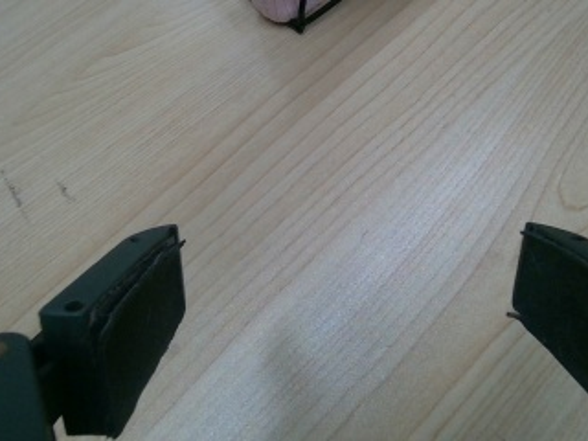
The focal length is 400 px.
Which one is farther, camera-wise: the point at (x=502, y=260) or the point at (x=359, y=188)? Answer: The point at (x=359, y=188)
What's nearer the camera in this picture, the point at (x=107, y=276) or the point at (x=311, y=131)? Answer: The point at (x=107, y=276)
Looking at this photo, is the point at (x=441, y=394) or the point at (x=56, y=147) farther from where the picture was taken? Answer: The point at (x=56, y=147)
